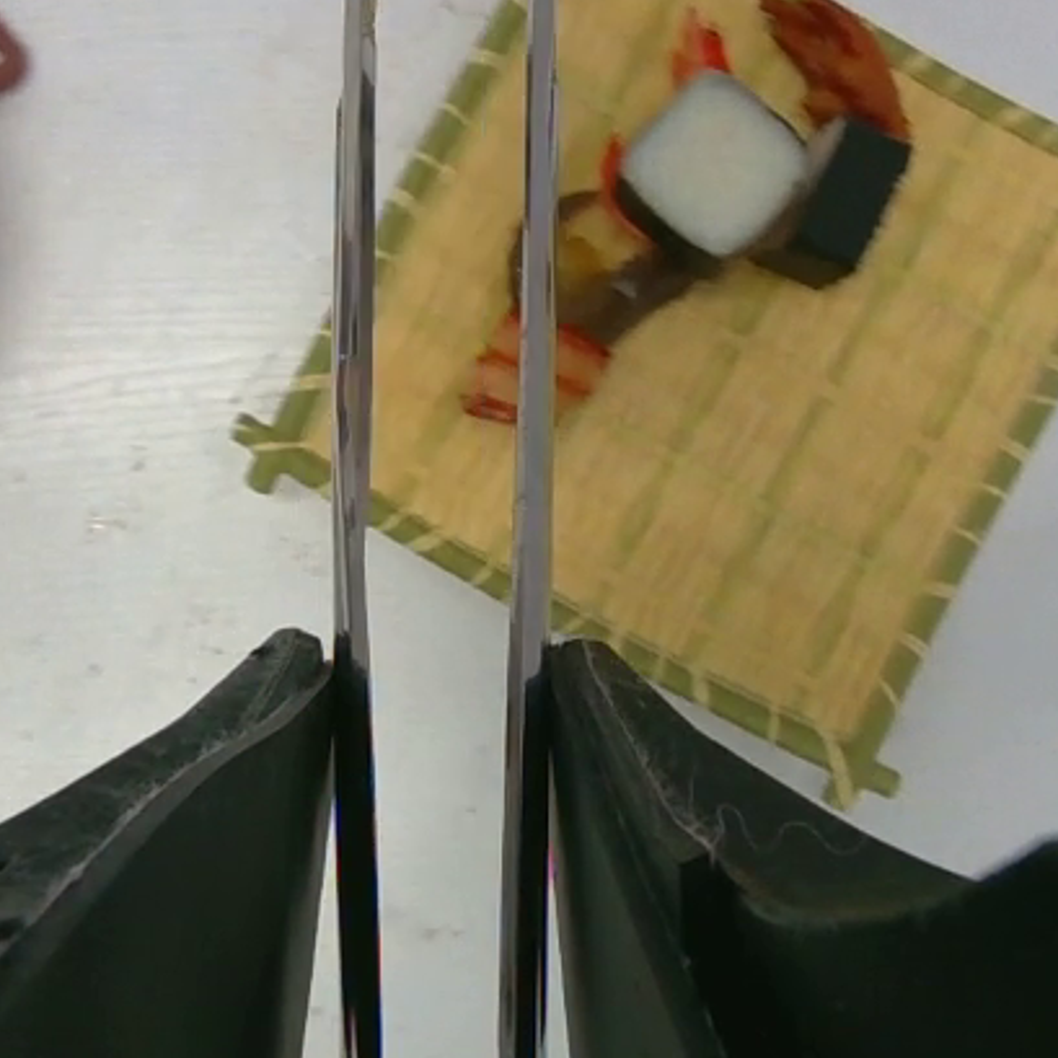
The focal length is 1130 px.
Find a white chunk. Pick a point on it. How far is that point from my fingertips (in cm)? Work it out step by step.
Where the fingertips would meet: pixel (434, 646), depth: about 14.9 cm
White chunk: pixel (712, 166), depth: about 30.2 cm
Ahead = object depth - fingertip depth = 30.2 - 14.9 = 15.3 cm
Right of the fingertips: about 7.2 cm
Down from the fingertips: about -11.0 cm
Straight-line distance = sqrt(ahead^2 + right^2 + down^2) = sqrt(15.3^2 + 7.2^2 + (-11.0)^2) = 20.2 cm
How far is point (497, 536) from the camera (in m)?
0.348
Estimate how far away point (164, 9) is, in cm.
34.7
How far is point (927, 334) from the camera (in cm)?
35.2
